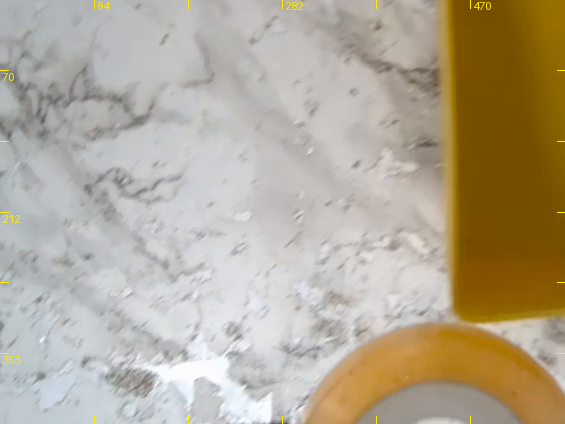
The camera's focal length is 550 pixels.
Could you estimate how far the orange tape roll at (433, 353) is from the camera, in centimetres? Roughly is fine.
approximately 9 cm
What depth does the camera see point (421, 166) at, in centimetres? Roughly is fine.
approximately 20 cm
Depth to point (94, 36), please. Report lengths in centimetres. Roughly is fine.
approximately 22 cm
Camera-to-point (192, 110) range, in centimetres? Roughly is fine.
approximately 22 cm
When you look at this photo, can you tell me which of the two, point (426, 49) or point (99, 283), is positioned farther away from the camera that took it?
point (99, 283)
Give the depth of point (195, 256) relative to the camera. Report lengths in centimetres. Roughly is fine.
approximately 22 cm
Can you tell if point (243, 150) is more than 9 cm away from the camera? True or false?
true
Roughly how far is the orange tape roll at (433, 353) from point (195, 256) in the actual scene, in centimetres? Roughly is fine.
approximately 14 cm
